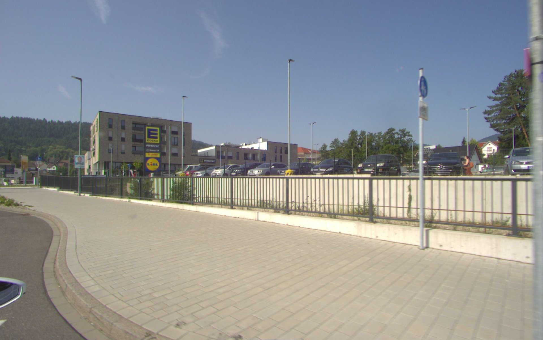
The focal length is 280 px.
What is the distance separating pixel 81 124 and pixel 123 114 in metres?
60.9

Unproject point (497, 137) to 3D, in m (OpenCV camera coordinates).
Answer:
(51.31, -8.27, 63.12)

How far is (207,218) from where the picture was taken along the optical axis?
352 inches

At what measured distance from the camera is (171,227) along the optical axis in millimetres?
7560

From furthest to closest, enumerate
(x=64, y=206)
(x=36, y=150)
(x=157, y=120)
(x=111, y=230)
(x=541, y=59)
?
1. (x=157, y=120)
2. (x=36, y=150)
3. (x=64, y=206)
4. (x=111, y=230)
5. (x=541, y=59)

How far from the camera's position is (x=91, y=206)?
12383 mm

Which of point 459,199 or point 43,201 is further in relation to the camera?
point 43,201

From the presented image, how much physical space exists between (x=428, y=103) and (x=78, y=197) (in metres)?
19.1

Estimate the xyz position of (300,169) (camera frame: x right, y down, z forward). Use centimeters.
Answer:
(188, -37, 1841)

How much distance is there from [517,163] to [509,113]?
60.7 metres

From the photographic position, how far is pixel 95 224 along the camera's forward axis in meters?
7.86

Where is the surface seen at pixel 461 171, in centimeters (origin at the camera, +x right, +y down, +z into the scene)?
(864, -16, 1265)

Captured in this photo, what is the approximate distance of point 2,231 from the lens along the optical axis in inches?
290

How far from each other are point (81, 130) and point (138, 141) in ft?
199

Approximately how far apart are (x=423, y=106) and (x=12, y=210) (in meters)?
14.9

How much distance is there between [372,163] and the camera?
1532 cm

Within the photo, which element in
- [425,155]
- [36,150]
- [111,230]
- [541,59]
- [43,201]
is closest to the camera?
[541,59]

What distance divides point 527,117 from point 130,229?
259 ft

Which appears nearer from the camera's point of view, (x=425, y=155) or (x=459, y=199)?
(x=459, y=199)

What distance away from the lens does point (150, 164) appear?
137ft

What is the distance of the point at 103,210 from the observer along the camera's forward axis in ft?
36.0

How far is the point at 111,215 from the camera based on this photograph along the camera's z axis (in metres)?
9.53

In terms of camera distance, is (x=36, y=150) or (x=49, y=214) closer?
(x=49, y=214)
